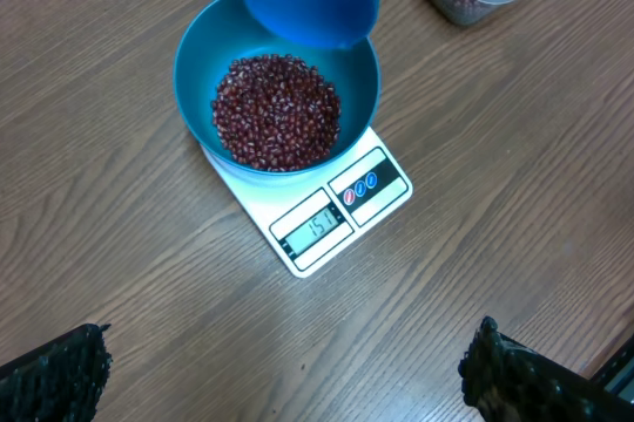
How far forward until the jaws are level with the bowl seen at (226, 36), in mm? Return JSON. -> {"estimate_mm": 309}
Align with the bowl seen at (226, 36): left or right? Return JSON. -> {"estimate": "left"}
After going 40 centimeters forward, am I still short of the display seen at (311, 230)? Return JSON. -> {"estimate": false}
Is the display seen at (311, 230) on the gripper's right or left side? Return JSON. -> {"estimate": "right"}
